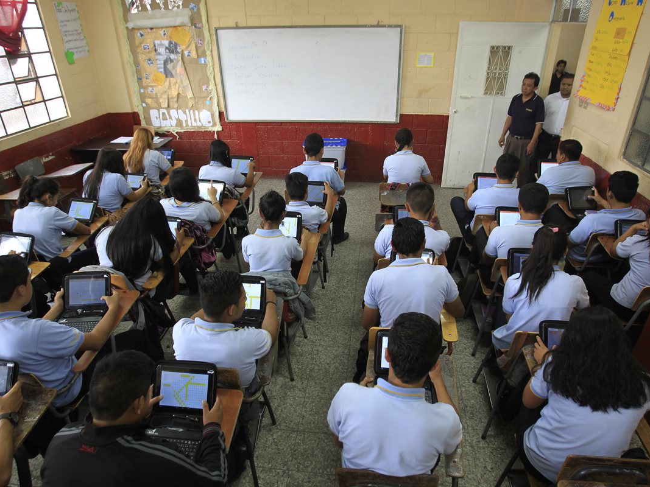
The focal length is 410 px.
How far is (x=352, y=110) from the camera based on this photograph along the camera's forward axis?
5.85 metres

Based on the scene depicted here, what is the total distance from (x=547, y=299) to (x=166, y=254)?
2.43 meters

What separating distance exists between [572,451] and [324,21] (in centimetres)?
547

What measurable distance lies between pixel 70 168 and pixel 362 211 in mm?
3704

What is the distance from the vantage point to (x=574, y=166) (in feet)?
12.5

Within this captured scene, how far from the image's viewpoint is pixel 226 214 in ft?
11.9

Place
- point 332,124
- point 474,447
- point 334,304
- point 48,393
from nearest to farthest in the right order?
point 48,393 → point 474,447 → point 334,304 → point 332,124

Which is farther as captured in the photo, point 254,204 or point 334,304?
point 254,204

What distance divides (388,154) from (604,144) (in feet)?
9.29

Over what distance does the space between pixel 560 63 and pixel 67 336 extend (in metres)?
5.92

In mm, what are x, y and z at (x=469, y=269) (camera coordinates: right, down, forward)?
(1329, 238, 3710)

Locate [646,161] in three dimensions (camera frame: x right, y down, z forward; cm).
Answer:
(277, -71, 344)

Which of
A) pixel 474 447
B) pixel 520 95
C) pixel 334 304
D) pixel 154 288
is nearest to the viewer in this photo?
pixel 474 447

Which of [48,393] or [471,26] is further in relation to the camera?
[471,26]

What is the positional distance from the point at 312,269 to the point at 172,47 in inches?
162

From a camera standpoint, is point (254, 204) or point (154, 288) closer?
point (154, 288)

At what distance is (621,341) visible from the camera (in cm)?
150

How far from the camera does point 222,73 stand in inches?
232

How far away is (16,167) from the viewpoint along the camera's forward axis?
4614mm

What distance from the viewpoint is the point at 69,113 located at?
219 inches

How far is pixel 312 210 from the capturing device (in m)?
3.30

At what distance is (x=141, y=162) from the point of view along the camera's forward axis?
14.8 ft

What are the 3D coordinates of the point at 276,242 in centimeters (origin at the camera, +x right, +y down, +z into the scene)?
(-31, -1, 264)
